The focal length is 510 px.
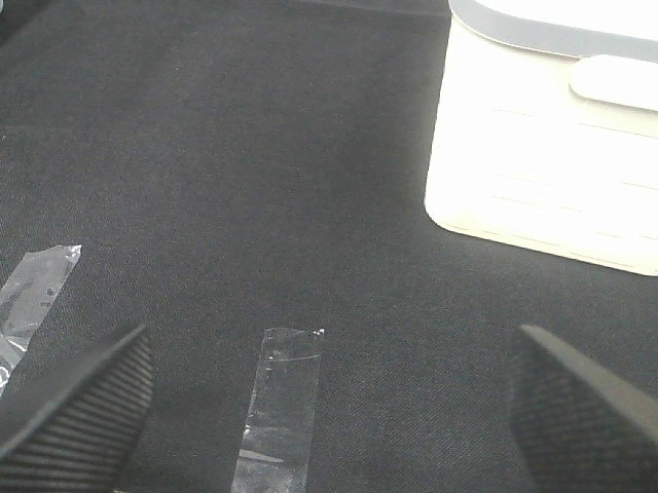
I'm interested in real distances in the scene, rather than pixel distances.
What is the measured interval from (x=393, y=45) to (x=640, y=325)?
15.41 inches

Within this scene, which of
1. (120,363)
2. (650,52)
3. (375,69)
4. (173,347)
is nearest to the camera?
(120,363)

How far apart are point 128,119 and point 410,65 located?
0.998 ft

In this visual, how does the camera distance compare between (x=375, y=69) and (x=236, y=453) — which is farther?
(x=375, y=69)

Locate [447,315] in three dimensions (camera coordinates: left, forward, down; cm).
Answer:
(-8.5, 37.1, 6.3)

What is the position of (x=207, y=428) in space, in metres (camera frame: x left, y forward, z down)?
(0.075, 0.317, 0.123)

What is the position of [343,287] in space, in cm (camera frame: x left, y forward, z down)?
(-1.1, 38.5, 4.4)

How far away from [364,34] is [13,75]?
15.18 inches

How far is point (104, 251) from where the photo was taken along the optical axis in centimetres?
40.2

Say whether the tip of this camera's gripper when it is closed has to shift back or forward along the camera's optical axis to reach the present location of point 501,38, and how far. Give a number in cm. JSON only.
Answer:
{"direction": "forward", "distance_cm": 13.7}

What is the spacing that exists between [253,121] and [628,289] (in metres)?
0.354

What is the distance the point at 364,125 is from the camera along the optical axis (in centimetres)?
50.5

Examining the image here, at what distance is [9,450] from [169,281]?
326 millimetres

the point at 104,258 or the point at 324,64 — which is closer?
the point at 104,258

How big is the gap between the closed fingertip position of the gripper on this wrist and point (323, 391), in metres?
0.226

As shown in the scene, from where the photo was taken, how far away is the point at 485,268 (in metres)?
0.397

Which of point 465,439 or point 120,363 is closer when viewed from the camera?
point 120,363

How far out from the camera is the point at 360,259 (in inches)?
15.79

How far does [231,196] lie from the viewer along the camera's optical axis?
17.38 inches

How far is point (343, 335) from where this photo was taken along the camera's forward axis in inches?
14.15

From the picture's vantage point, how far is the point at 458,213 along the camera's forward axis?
1.278 ft

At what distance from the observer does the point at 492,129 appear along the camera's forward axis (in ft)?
1.013

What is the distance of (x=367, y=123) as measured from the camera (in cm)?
50.7

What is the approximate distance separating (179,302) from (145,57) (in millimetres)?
327

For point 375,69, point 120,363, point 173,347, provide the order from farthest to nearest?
point 375,69 → point 173,347 → point 120,363

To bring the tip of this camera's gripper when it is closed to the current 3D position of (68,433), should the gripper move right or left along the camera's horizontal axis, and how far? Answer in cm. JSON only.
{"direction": "left", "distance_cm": 4.3}

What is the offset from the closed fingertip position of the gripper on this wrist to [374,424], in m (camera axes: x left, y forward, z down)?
(-0.028, 0.200, 0.090)
